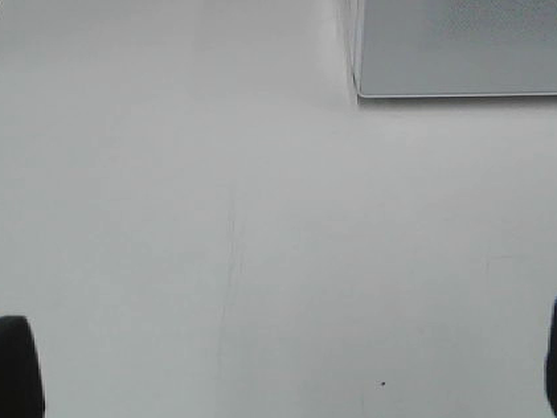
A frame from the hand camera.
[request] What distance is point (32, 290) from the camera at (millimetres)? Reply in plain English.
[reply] In camera coordinates, point (32, 290) has a depth of 431 mm.
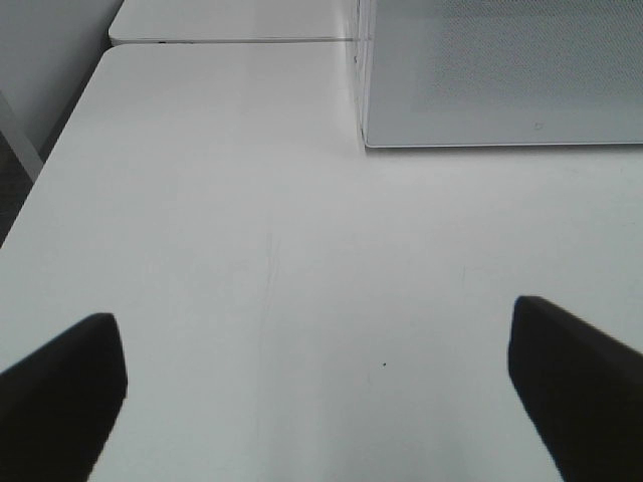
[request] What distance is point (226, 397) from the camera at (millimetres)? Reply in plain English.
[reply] In camera coordinates, point (226, 397) has a depth of 346 mm.
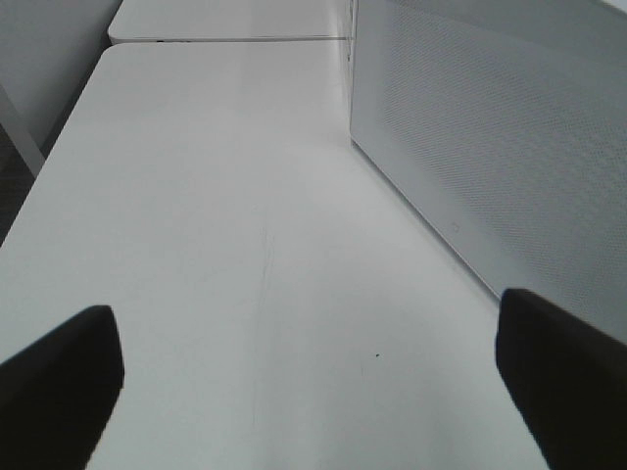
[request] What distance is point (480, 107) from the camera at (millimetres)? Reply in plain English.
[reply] In camera coordinates, point (480, 107) has a depth of 332 mm.
